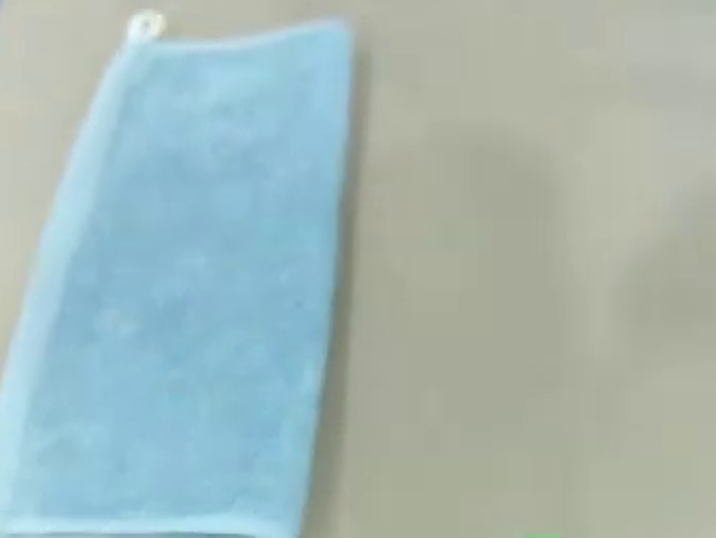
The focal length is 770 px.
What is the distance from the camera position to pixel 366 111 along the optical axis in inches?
18.63

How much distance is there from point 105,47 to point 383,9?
0.210m

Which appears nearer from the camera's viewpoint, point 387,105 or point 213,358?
point 213,358

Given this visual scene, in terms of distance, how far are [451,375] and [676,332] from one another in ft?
0.381

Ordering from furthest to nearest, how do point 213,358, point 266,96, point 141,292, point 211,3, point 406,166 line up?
point 211,3 → point 266,96 → point 406,166 → point 141,292 → point 213,358

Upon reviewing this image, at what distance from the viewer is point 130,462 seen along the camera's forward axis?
1.159 ft

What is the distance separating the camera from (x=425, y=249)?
407 millimetres

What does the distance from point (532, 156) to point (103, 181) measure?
0.260m

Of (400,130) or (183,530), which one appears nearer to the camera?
(183,530)

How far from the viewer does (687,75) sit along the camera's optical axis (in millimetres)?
466

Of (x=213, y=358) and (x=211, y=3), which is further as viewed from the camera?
(x=211, y=3)

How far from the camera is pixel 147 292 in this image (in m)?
0.411

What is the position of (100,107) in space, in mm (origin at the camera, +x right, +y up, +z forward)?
(-176, 115, 509)

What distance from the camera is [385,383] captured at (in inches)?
14.35

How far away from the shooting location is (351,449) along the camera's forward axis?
1.138ft

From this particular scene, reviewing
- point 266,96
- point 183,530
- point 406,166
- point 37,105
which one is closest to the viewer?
point 183,530

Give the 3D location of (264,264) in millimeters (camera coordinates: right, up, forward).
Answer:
(-50, 3, 411)

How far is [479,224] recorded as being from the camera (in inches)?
16.27

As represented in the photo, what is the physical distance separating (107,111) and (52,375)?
0.662 ft

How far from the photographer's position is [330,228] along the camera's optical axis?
0.419 m

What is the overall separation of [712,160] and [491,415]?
21.3 centimetres

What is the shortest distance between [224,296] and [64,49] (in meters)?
0.292

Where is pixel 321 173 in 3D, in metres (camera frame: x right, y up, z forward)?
(-0.021, 0.055, 0.444)
